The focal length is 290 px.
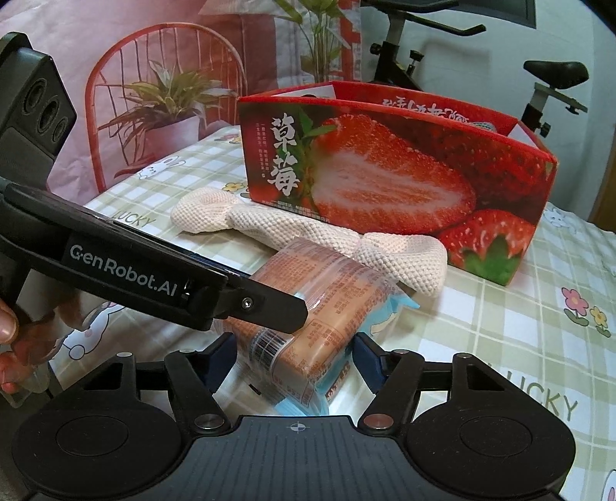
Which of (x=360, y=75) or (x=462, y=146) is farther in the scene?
(x=360, y=75)

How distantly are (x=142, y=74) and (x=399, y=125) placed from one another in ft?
1.855

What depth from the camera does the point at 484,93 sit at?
2.761 feet

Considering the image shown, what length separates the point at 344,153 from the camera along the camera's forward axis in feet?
0.778

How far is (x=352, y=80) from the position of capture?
86.1 centimetres

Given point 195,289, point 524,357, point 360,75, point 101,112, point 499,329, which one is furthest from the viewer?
point 360,75

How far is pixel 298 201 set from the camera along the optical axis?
0.303 metres

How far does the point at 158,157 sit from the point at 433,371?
2.235ft

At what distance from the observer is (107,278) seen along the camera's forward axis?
0.070 meters

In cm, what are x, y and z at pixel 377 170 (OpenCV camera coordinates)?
(7.0, -8.5, 23.0)

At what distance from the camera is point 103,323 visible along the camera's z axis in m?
0.210

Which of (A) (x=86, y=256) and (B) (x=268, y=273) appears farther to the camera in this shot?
(B) (x=268, y=273)

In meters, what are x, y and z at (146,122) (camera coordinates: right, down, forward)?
(-0.327, -0.324, 0.515)

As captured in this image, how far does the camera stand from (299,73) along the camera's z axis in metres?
0.718

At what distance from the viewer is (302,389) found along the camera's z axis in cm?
12.1

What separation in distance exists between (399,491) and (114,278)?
86 millimetres

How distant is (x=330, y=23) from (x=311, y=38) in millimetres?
110

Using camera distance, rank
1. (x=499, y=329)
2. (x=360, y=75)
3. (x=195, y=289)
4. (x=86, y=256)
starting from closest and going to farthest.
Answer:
(x=86, y=256), (x=195, y=289), (x=499, y=329), (x=360, y=75)

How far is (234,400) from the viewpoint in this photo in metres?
0.158

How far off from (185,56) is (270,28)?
0.261 meters

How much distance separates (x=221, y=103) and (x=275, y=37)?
0.258 metres

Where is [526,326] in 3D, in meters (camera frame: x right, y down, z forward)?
(0.193, 0.047, 0.178)

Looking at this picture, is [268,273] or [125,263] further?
[268,273]
